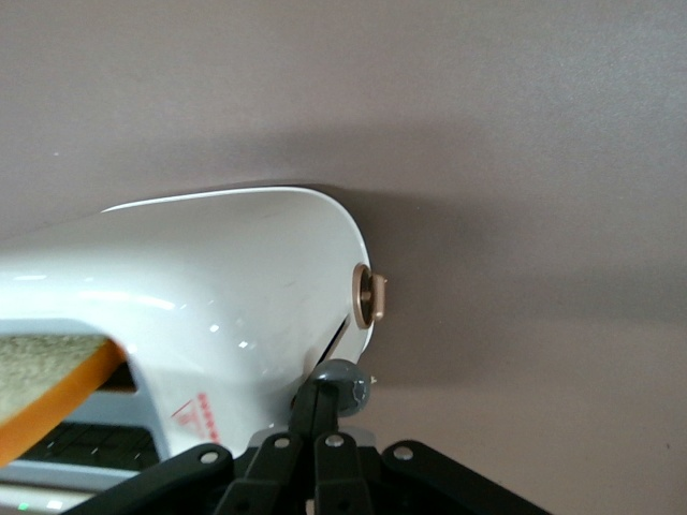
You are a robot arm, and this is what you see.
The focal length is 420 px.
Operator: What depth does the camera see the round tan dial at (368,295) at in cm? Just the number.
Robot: 25.3
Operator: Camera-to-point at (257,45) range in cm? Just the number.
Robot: 27.1
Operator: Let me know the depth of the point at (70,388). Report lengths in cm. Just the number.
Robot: 16.3
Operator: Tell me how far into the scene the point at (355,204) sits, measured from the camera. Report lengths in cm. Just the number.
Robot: 28.5
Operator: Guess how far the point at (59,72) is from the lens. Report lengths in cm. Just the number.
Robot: 31.3
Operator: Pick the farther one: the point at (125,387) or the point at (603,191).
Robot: point at (603,191)
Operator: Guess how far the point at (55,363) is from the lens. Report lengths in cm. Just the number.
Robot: 17.1
